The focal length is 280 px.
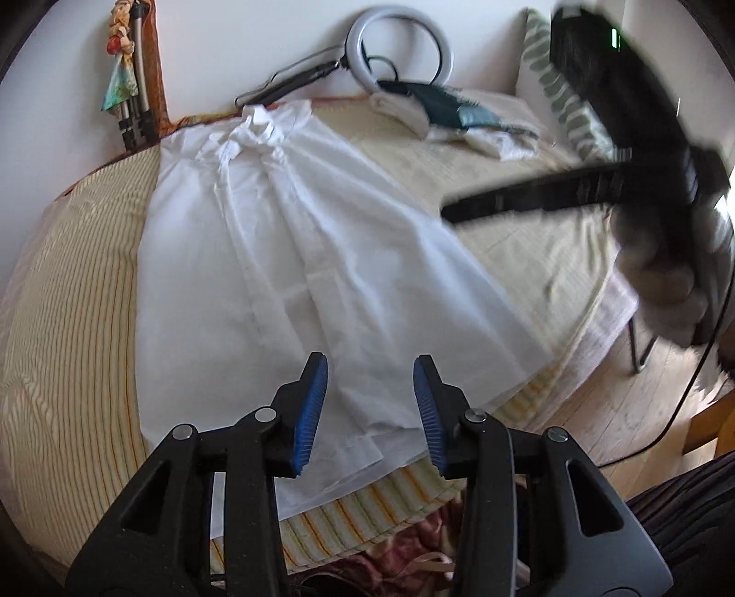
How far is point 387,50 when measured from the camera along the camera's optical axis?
0.45 m

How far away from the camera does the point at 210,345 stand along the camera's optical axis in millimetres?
143

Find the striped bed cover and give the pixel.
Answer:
[69, 321]

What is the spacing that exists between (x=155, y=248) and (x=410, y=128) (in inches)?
14.76

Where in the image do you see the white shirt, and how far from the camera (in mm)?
[294,256], 190 mm

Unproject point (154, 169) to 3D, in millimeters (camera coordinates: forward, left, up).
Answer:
(278, 294, 166)

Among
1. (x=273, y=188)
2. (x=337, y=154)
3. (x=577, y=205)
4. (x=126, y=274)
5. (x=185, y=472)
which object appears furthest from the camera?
(x=337, y=154)

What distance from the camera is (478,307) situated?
176 mm

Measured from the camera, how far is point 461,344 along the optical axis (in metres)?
0.16

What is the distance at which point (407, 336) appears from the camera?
16.1 cm

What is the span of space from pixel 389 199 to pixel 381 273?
0.272ft

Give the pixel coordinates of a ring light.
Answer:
[399,44]

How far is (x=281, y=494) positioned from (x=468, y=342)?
133 mm

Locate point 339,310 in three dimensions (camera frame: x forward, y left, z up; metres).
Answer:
(0.167, 0.017, -0.012)

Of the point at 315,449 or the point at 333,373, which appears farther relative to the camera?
the point at 333,373

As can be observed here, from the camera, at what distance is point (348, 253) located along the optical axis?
19.4cm

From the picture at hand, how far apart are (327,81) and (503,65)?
0.56 metres

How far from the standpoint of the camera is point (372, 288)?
0.587 ft

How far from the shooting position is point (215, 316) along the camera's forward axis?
0.508 ft

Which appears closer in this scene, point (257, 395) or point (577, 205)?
point (577, 205)
